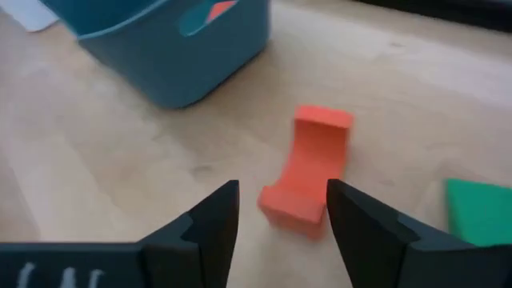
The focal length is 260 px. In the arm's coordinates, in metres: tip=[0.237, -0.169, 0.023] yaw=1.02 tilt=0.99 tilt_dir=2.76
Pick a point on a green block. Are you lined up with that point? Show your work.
Green block: at (480, 210)
Where the gripper would land if lowered straight down: (283, 195)
Offset right in the picture ≈ 0.081 m
Offset up in the picture ≈ -0.006 m
Picture right, in the arm's axes = (cos(yaw), sin(yaw)) = (cos(1.02), sin(1.02)) = (0.523, 0.852)
Picture up, in the arm's axes = (-sin(yaw), cos(yaw)) = (-0.852, 0.523)
Move = offset right × picture right + offset up × picture up = 0.081 × (0.523, 0.852) + (-0.006) × (-0.852, 0.523) = (0.047, 0.066) m
New position = tip + move = (0.237, -0.169) + (0.047, 0.066) = (0.284, -0.103) m
Distance to move = √(0.047² + 0.066²) = 0.081 m
Lined up (within 0.02 m)? 0.081 ≥ 0.02, so no
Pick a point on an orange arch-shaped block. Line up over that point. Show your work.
Orange arch-shaped block: at (308, 178)
Where the gripper would land if lowered straight down: (283, 195)
Offset right in the picture ≈ 0.011 m
Offset up in the picture ≈ 0.016 m
Picture right, in the arm's axes = (cos(yaw), sin(yaw)) = (cos(1.02), sin(1.02)) = (0.523, 0.852)
Picture up, in the arm's axes = (-sin(yaw), cos(yaw)) = (-0.852, 0.523)
Move = offset right × picture right + offset up × picture up = 0.011 × (0.523, 0.852) + 0.016 × (-0.852, 0.523) = (-0.008, 0.018) m
New position = tip + move = (0.237, -0.169) + (-0.008, 0.018) = (0.229, -0.151) m
Distance to move = √((-0.008)² + 0.018²) = 0.01970 m
Lined up to begin with (within 0.02 m)? 0.01970 < 0.02, so yes
